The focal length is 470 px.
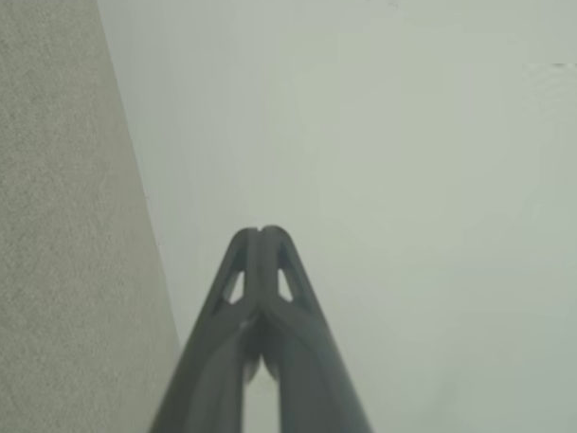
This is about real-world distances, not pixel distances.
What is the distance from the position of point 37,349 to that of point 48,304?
25 millimetres

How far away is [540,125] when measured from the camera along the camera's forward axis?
632 mm

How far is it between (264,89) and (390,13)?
0.177 meters

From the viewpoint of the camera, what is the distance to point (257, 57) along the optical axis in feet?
1.886

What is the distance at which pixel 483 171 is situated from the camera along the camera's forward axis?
67.1cm

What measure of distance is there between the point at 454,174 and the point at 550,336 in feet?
1.253

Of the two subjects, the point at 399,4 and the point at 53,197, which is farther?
the point at 399,4

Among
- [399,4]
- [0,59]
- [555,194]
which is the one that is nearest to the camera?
[0,59]

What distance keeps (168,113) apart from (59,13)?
32.7 centimetres

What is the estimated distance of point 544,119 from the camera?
24.70 inches

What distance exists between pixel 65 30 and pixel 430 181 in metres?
0.526

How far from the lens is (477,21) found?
557 millimetres

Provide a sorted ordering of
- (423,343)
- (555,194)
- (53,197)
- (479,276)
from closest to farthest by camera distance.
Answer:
(53,197)
(555,194)
(479,276)
(423,343)

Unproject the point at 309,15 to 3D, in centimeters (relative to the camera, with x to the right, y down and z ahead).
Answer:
(2.5, -24.0, 55.0)

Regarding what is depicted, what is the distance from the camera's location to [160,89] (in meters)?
0.593

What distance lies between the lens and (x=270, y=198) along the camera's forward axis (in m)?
0.691

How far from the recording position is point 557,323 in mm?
821

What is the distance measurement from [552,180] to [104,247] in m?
0.625

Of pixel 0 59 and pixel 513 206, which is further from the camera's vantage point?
pixel 513 206

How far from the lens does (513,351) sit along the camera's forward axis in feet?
2.745

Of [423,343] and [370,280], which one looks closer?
[370,280]

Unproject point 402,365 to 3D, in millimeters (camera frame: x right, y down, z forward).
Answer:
(217, 283, 900)

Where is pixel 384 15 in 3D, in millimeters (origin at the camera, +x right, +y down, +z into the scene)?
(114, -240, 551)
